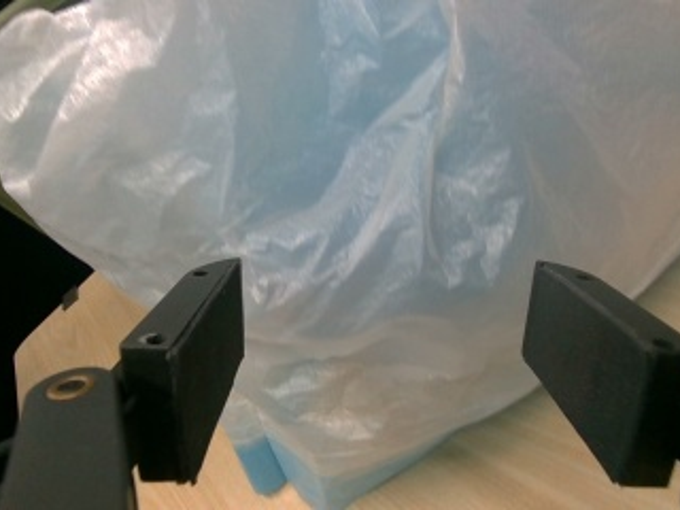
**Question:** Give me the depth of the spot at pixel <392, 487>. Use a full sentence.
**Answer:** The distance between the camera and the spot at pixel <392, 487> comes out to 17.6 cm.

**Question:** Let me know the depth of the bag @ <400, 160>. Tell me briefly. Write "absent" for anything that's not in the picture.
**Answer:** The camera depth at the bag @ <400, 160> is 11.2 cm.

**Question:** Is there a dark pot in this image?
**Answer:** no

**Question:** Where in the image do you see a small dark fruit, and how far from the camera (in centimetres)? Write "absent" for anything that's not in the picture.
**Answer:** absent

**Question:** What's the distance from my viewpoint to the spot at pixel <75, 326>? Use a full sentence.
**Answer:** The range from the camera to the spot at pixel <75, 326> is 48.4 cm.

